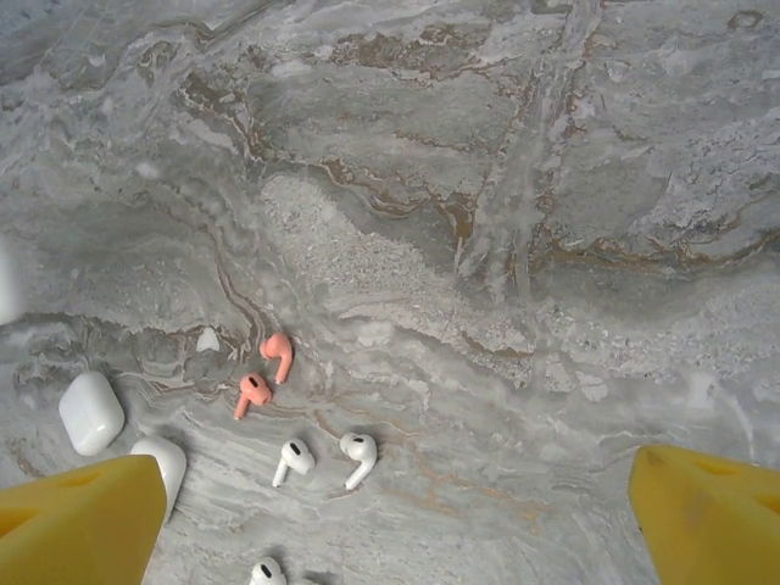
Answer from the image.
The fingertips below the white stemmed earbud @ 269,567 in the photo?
no
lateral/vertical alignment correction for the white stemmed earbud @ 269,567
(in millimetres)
72 to the left, then 189 down
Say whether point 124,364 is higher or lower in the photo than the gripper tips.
higher
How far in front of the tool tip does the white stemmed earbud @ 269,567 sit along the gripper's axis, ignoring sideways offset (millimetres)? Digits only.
106
